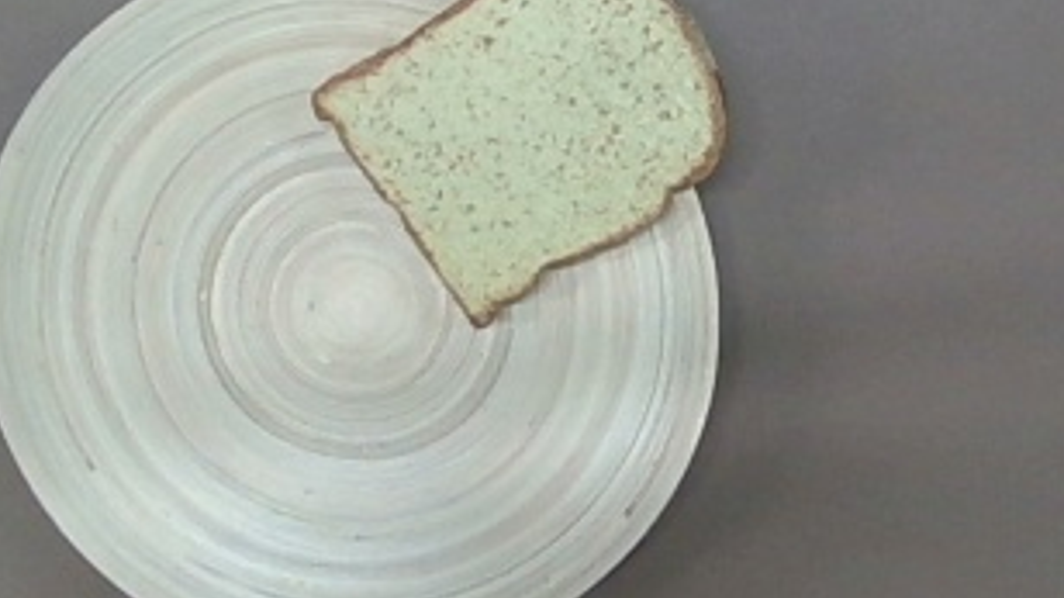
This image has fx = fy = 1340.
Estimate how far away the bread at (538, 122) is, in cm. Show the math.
Actual span ≈ 10.9 cm
Edges: (463, 0), (614, 244)
Span in pixels = √((614 − 463)² + (244 − 0)²) = 287 px
Distance = focal length × actual span ÷ span in pixels = 1340 × 10.9 ÷ 287 = 50.9 cm
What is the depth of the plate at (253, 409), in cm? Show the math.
Actual span ≈ 30.1 cm
Edges: (73, 50), (592, 586)
Span in pixels = √((592 − 73)² + (586 − 50)²) = 746 px
Distance = focal length × actual span ÷ span in pixels = 1340 × 30.1 ÷ 746 = 54.1 cm
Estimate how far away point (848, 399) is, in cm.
58.0
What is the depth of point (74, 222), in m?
0.546
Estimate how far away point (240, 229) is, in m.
0.560
